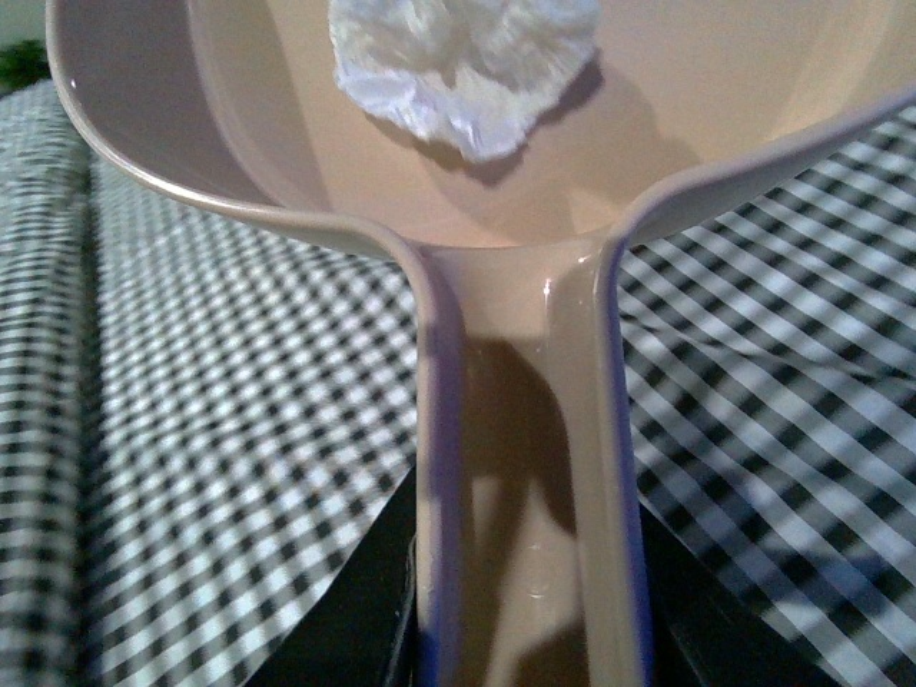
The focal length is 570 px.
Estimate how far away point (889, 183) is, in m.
0.313
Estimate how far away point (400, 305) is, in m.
0.388
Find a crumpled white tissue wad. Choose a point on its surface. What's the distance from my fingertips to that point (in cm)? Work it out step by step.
Where the fingertips would meet: pixel (507, 471), depth: about 10.2 cm
Crumpled white tissue wad: pixel (461, 65), depth: about 15.6 cm
Ahead = object depth - fingertip depth = 15.6 - 10.2 = 5.4 cm
Right of the fingertips: about -0.8 cm
Down from the fingertips: about -10.0 cm
Distance = sqrt(ahead^2 + right^2 + down^2) = sqrt(5.4^2 + (-0.8)^2 + (-10.0)^2) = 11.4 cm
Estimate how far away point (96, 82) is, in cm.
14.7
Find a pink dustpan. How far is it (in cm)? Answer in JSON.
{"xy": [687, 116], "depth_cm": 14.7}
